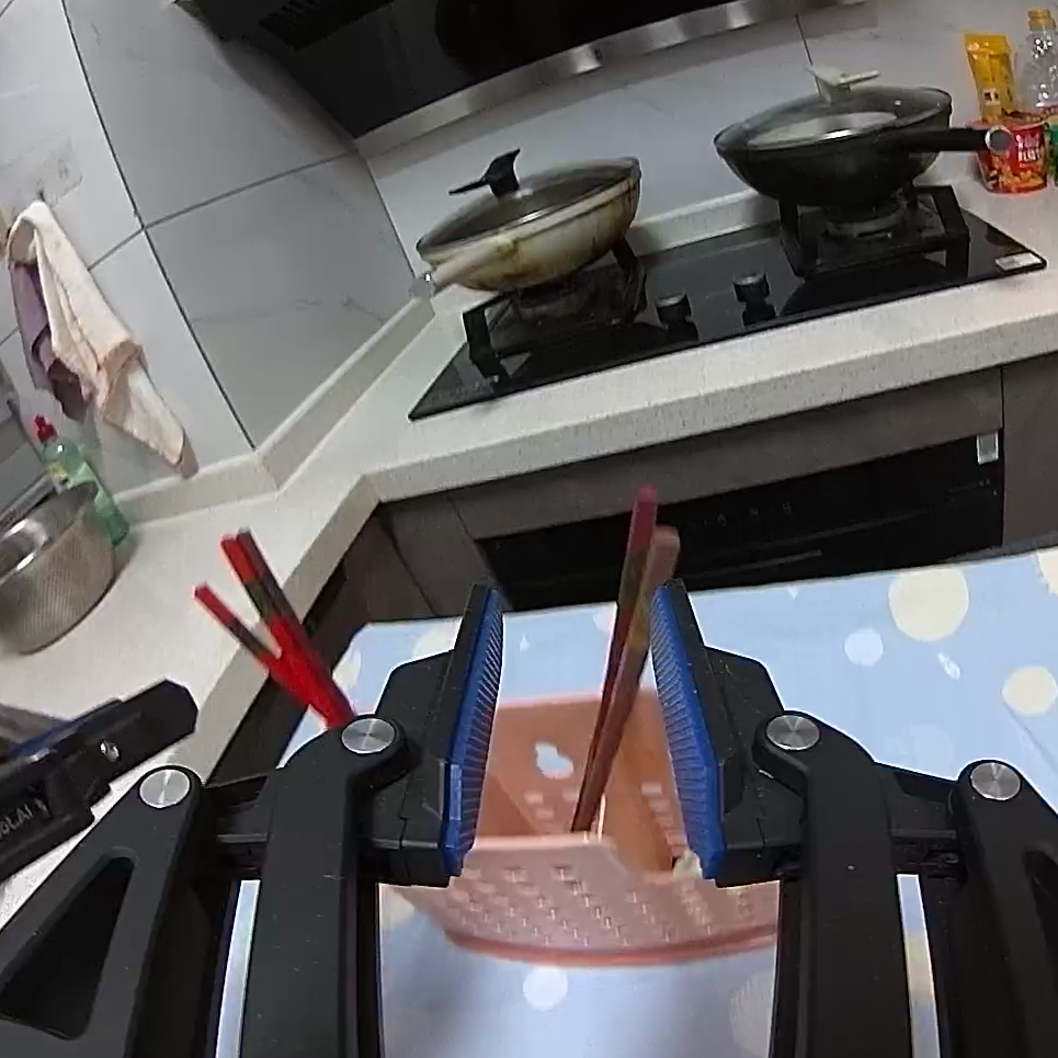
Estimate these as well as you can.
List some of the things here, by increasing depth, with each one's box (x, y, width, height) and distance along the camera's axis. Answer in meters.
- pink plastic basket: [400, 690, 377, 275]; 0.216 m
- black wok with lid: [715, 73, 296, 139]; 0.645 m
- white towel: [8, 201, 179, 267]; 0.658 m
- black wok with lid: [417, 149, 223, 146]; 0.765 m
- green dish soap bottle: [34, 416, 95, 129]; 0.778 m
- black gas stove: [410, 186, 636, 234]; 0.859 m

